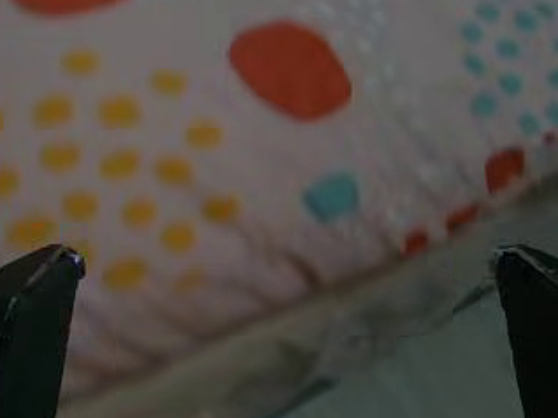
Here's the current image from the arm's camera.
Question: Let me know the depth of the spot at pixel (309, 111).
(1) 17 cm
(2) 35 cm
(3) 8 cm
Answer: 2

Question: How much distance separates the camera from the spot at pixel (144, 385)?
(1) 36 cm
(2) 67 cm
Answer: 1

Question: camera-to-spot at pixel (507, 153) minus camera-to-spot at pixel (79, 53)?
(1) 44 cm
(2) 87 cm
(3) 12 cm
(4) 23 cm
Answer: 3

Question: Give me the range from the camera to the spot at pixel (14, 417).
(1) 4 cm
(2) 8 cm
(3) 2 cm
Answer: 2

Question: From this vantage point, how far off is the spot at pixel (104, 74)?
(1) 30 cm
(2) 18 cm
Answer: 1

